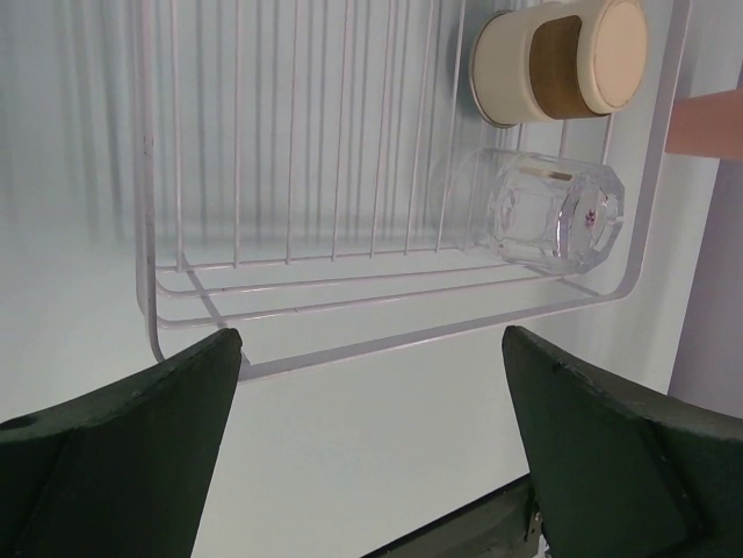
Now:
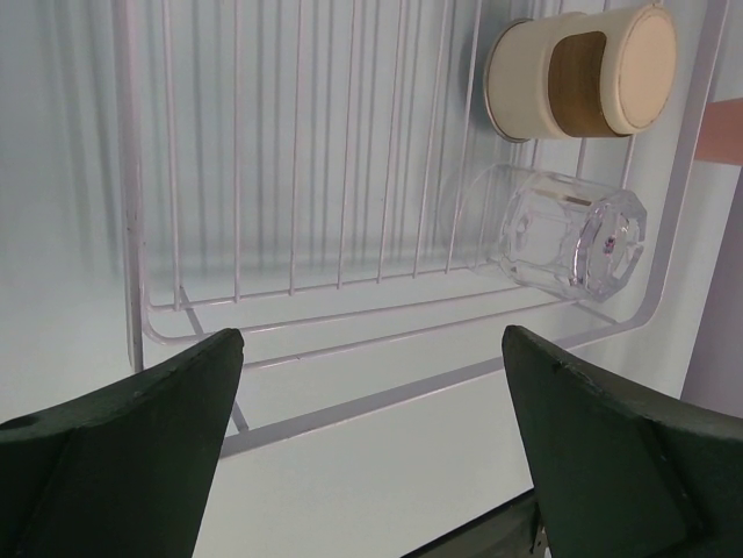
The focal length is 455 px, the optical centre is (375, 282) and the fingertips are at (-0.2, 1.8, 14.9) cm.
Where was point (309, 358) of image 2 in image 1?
[306, 311]
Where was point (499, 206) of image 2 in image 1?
[486, 188]
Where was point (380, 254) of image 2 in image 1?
[372, 231]
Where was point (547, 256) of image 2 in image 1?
[532, 232]
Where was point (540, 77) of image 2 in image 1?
[522, 61]
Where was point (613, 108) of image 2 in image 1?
[590, 89]
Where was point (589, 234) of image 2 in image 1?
[570, 206]
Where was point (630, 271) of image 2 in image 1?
[611, 245]
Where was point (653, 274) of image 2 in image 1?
[632, 249]
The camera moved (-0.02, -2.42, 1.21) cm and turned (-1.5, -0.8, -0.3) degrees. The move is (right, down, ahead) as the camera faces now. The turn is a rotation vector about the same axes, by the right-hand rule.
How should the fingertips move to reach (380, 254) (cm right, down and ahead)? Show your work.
Match in image 1: (372, 231)
Lens distortion: small
Corrected for the turn = (372, 231) rotated by (1.5, 0.8, 0.3) degrees = (379, 219)
Disparity in y = 219 - 254 = -35 px
Pixels from centre = 219 - 282 = -63 px
Depth = (focal length * move down - pixels from centre * move ahead) / disparity = (455 * (-2.42) - (-63) * 1.21) / (-35) = (-1101.1 - (-76.23)) / (-35) = -1024.87 / (-35) = 29.3 cm
Right of the camera = (x - centre x) * depth / focal length = (380 - 375) * 29.3 / 455 = 0.3 cm
Down from the camera = (y - centre y) * depth / focal length = (254 - 282) * 29.3 / 455 = -1.8 cm
Offset = (right, down, depth) - fingertips = (0.3, -1.8, 29.3) - (-0.2, 1.8, 14.9) = (0.5, -3.6, 14.4) cm
Between the fingers? no
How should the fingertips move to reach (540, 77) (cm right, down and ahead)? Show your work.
Match in image 1: (522, 61)
Lens distortion: small
Corrected for the turn = (522, 61) rotated by (1.5, 0.8, 0.3) degrees = (532, 46)
Disparity in y = 46 - 77 = -31 px
Pixels from centre = 46 - 282 = -236 px
Depth = (focal length * move down - pixels from centre * move ahead) / disparity = (455 * (-2.42) - (-236) * 1.21) / (-31) = (-1101.1 - (-285.56)) / (-31) = -815.54 / (-31) = 26.3 cm
Right of the camera ≈ 9.6 cm
Down from the camera ≈ -12.0 cm
Offset = (right, down, depth) - fingertips = (9.6, -12.0, 26.3) - (-0.2, 1.8, 14.9) = (9.8, -13.8, 11.4) cm
Between the fingers? no
